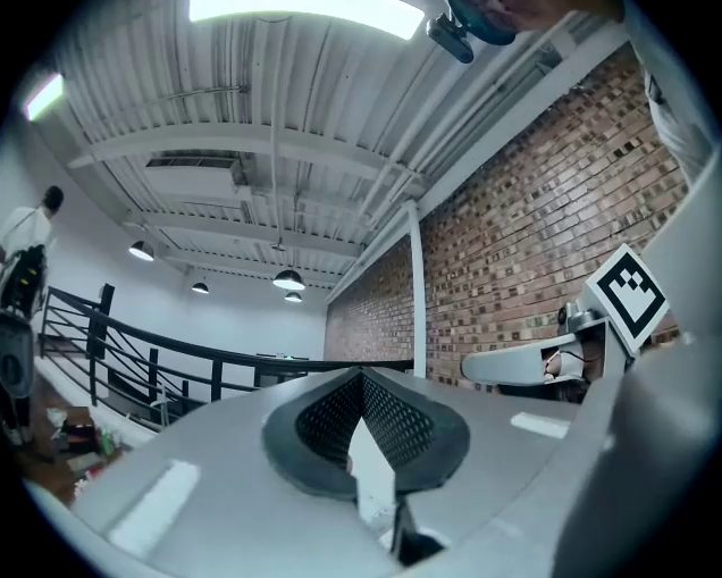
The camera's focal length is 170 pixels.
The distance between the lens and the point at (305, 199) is 1.96 m.
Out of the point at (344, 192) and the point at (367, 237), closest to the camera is the point at (344, 192).
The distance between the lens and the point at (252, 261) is 4.37 m.
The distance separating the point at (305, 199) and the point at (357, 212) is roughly 0.67 m.
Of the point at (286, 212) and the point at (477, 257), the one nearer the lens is the point at (477, 257).
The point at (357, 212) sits 2.05 m from the camera.
